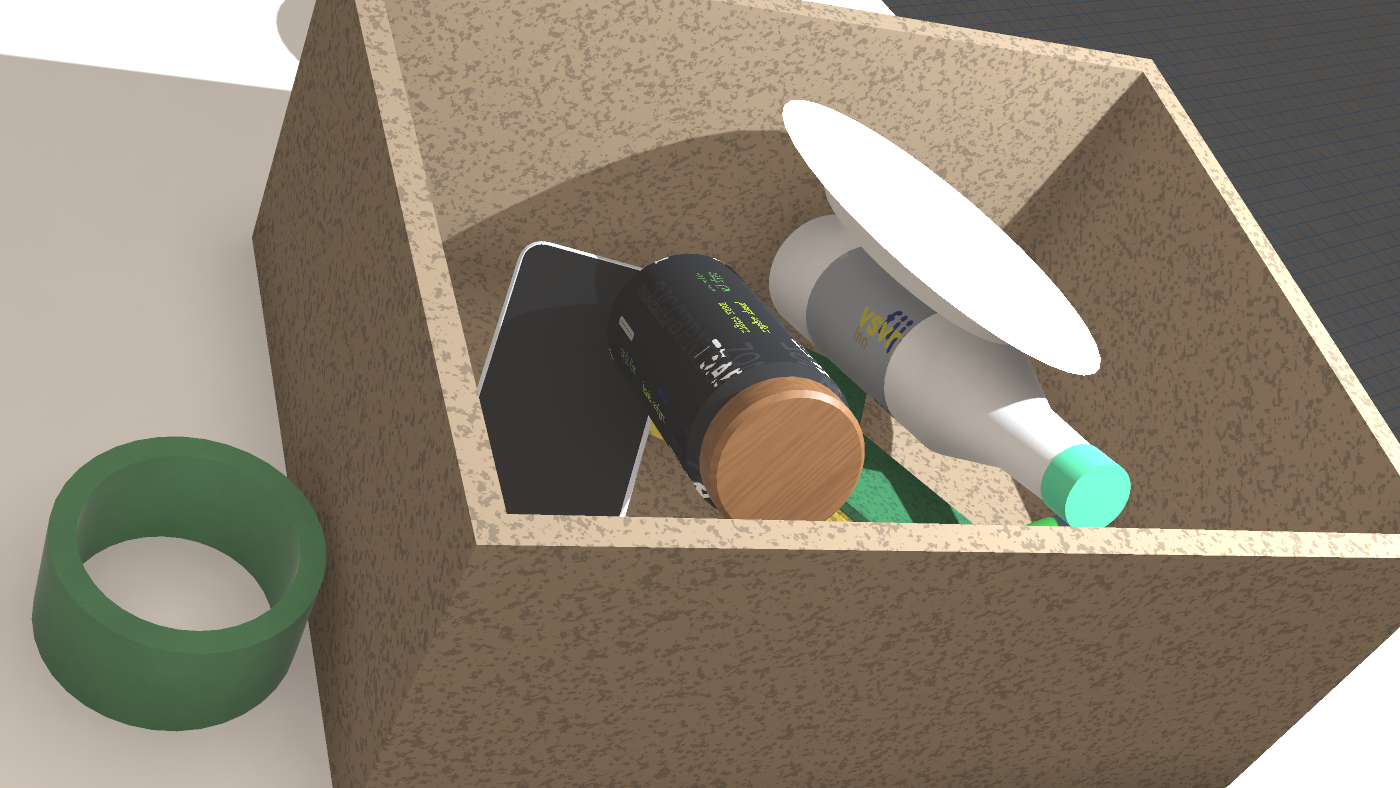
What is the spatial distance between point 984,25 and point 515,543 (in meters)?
2.649

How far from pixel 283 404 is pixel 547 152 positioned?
16.4cm

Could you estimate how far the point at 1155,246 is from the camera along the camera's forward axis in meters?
0.837

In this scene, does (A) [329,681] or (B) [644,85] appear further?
(B) [644,85]

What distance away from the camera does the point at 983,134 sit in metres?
0.857

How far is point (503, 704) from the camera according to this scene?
0.576m

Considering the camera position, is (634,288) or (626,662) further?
(634,288)

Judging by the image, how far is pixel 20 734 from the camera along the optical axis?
0.601 meters

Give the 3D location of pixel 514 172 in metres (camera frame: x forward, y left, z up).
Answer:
(0.796, 0.083, 0.099)

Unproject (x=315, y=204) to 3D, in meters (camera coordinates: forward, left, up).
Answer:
(0.697, 0.150, 0.074)

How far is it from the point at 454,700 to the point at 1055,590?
0.208 m

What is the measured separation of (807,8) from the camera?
2.544 feet

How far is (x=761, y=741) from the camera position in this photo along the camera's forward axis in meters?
0.643

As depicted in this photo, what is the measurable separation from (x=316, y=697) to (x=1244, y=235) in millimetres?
441

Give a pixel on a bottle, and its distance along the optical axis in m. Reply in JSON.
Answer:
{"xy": [939, 374], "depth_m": 0.743}

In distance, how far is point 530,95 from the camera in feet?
2.509

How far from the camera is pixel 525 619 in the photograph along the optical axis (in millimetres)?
541

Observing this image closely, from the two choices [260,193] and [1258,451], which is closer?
[1258,451]
